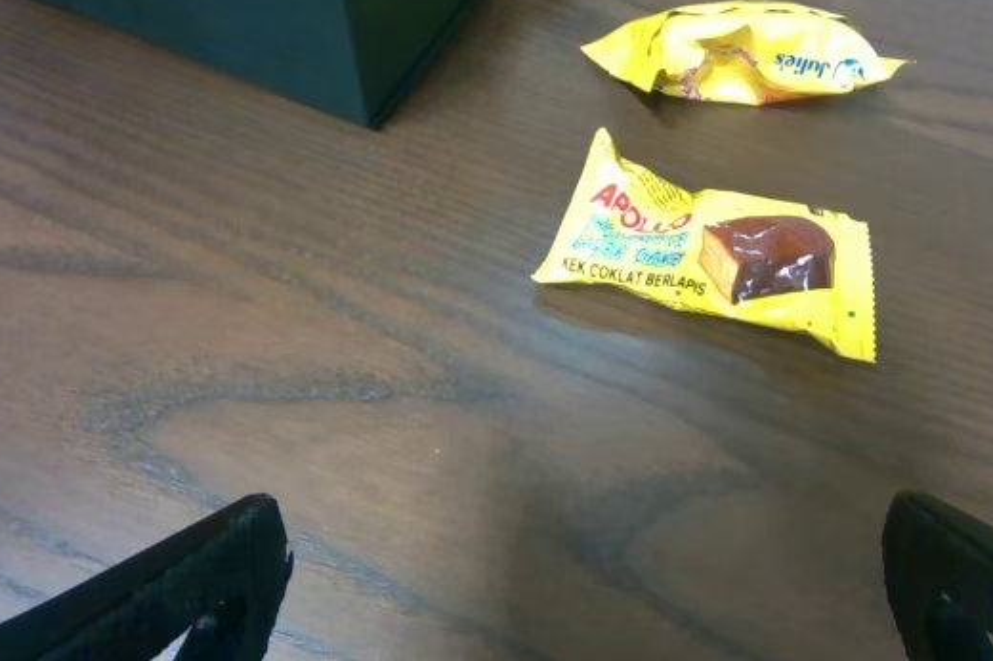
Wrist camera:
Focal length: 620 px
Looking at this frame, how far are the fingertips from the yellow packet at x=747, y=258? No need to be exact.
=> 125 millimeters
